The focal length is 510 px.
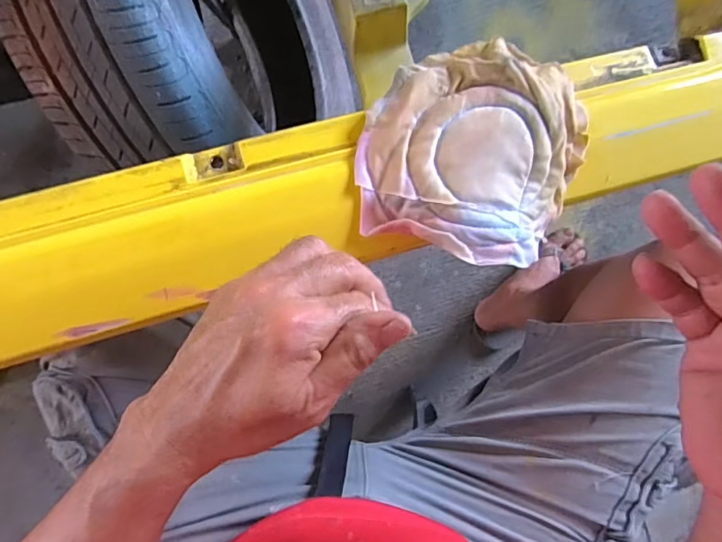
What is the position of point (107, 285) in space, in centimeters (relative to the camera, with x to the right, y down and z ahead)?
(-17.1, 1.0, 34.5)

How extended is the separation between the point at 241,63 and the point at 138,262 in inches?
30.77

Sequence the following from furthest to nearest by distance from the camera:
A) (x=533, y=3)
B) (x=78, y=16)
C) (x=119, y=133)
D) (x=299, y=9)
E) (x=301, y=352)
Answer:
(x=533, y=3) > (x=299, y=9) > (x=119, y=133) > (x=78, y=16) > (x=301, y=352)

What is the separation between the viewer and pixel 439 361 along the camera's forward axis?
3.165ft

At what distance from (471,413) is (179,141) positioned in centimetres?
36.8

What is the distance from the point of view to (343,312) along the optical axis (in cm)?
26.1

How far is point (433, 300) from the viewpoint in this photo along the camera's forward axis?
0.97 m

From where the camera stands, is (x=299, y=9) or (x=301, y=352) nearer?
(x=301, y=352)

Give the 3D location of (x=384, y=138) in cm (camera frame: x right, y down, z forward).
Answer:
(1.7, -9.3, 36.0)

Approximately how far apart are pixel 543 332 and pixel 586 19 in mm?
844

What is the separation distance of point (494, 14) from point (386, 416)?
84.2 centimetres

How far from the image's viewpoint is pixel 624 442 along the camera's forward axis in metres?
0.43

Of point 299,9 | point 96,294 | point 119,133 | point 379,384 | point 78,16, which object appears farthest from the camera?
point 379,384

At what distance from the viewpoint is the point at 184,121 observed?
0.44 metres

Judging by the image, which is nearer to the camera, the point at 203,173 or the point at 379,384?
the point at 203,173

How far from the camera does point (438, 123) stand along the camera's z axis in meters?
0.36

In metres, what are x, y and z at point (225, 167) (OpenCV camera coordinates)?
(-0.097, -0.075, 0.370)

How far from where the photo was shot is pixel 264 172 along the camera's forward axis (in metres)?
0.36

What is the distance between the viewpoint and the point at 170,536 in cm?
41.8

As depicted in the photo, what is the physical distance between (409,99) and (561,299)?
1.335ft

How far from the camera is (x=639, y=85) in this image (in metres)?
0.41

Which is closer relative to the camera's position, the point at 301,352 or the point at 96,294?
the point at 301,352

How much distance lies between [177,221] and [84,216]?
0.06 m
